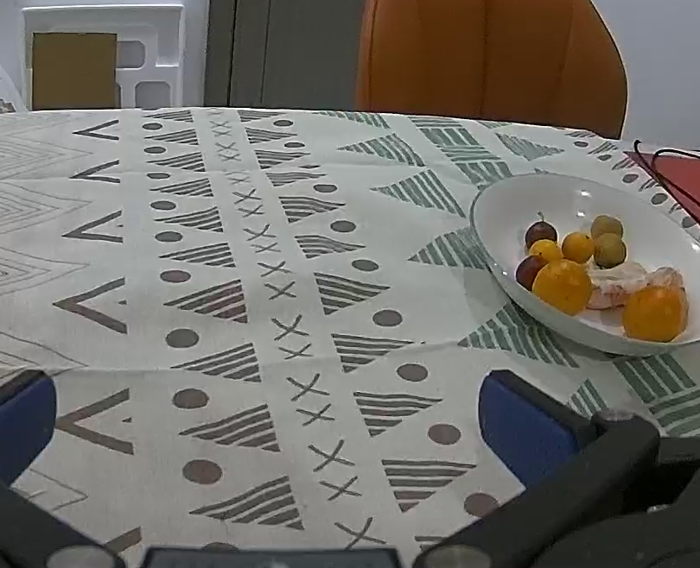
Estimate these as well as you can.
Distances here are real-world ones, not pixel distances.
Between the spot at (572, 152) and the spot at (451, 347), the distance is thirty-eight centimetres.
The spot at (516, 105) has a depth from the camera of ninety-six centimetres.
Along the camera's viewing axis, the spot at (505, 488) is thirty centimetres out.
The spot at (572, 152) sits sixty-six centimetres from the camera.
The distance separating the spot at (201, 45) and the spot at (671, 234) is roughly one hundred fifty-three centimetres.
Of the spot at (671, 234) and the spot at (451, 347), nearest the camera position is the spot at (451, 347).
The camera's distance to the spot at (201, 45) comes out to one hundred seventy centimetres.
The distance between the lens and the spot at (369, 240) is forty-six centimetres.
